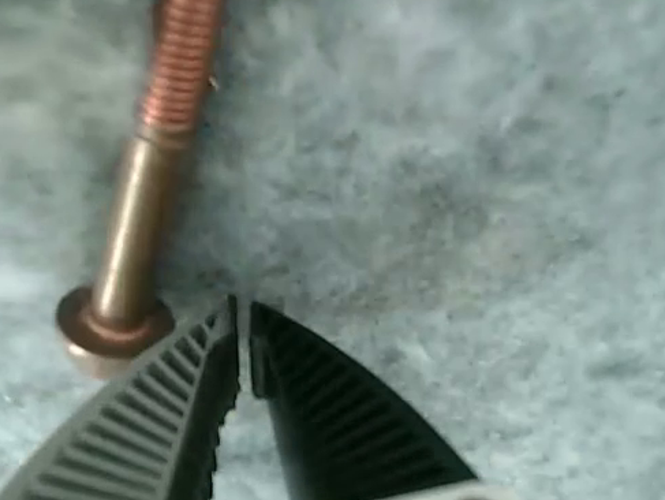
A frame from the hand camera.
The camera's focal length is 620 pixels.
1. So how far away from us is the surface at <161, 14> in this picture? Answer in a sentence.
The surface at <161, 14> sits about 8.9cm away.
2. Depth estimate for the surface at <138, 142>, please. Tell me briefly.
Approximately 9.9cm.
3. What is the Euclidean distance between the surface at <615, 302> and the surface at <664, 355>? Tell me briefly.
roughly 2.4cm
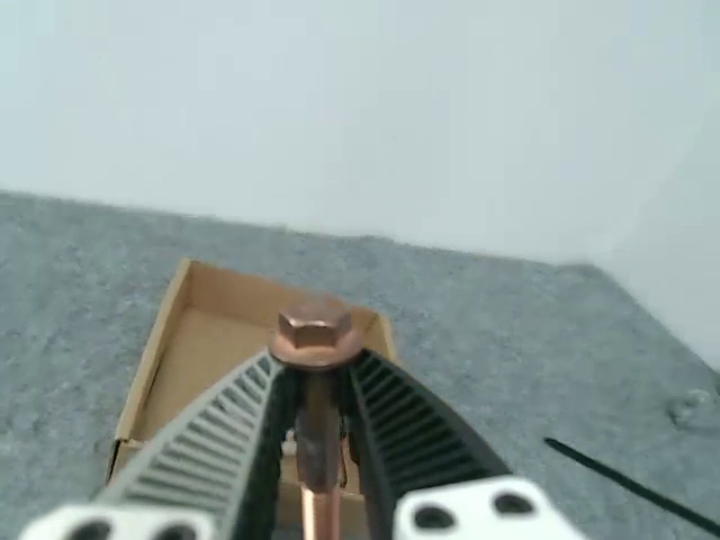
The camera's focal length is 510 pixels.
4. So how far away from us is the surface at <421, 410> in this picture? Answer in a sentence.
The surface at <421, 410> sits about 9.5cm away.
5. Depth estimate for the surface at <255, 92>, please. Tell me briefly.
Approximately 46.1cm.
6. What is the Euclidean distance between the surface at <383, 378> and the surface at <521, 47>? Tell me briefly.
roughly 49.6cm
